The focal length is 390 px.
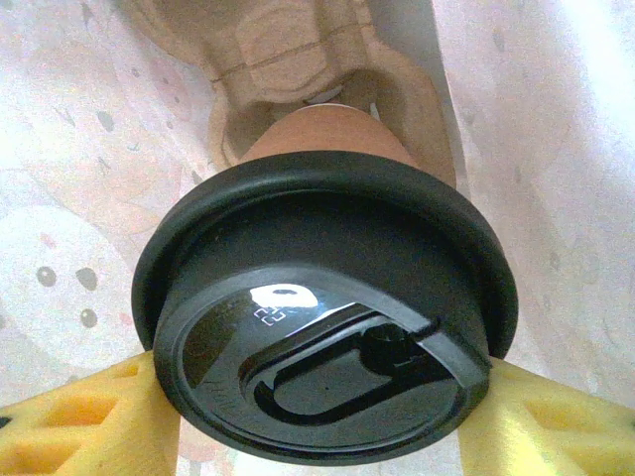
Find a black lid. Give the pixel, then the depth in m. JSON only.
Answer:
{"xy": [327, 347], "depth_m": 0.078}

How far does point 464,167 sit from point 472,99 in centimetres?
3.7

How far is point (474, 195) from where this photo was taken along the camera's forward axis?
21.9cm

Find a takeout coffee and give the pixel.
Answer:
(327, 149)

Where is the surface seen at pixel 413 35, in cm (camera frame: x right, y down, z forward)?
(4.5, -9.3, 17.8)

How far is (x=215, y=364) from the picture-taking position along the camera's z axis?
3.21 inches

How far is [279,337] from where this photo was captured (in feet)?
0.25

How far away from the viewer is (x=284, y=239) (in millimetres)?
71

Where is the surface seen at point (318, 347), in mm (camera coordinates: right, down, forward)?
(1, 22, 77)

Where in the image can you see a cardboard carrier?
(288, 59)

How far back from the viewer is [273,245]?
0.07 m

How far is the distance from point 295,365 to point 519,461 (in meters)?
0.04

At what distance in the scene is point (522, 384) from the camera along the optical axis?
76mm

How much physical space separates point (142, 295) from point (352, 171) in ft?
0.18

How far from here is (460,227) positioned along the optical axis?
7.9 cm

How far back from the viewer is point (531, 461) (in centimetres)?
6.3

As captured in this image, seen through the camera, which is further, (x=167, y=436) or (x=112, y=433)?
(x=167, y=436)

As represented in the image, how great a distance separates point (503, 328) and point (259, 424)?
0.06 m
